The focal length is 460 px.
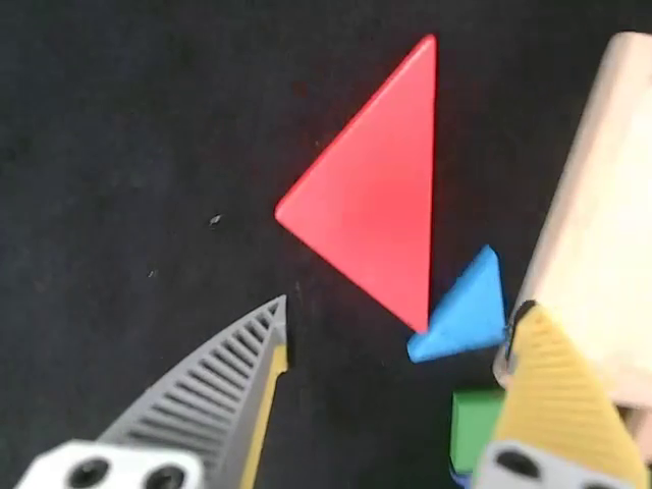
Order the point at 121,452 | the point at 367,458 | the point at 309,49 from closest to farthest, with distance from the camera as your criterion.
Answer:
the point at 121,452, the point at 309,49, the point at 367,458

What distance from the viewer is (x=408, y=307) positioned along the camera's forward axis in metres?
0.16

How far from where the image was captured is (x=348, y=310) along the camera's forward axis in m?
0.17

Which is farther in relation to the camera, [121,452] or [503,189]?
[503,189]

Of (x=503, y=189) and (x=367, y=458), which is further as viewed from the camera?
(x=367, y=458)

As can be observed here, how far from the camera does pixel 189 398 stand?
8.9 cm

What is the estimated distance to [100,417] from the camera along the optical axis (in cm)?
18.7

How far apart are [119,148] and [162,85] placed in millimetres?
24

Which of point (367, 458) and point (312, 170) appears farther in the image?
point (367, 458)

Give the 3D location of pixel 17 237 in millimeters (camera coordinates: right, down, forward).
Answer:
(-100, 0, 156)

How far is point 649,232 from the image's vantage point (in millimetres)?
152

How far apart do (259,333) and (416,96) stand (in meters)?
0.08

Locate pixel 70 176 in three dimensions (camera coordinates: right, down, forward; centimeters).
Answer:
(-7.7, -2.0, 14.7)

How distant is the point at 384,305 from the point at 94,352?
109 mm

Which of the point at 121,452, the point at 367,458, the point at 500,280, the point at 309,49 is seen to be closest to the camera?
the point at 121,452

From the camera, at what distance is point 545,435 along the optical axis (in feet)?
0.27

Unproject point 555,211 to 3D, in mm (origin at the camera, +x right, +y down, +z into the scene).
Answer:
(77, -9, 150)

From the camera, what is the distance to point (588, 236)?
151mm

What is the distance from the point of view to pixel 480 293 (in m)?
0.15

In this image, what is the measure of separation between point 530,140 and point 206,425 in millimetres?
121

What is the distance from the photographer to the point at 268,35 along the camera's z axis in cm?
13.1

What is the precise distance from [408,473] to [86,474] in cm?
16.1

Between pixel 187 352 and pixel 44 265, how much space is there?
0.190 feet
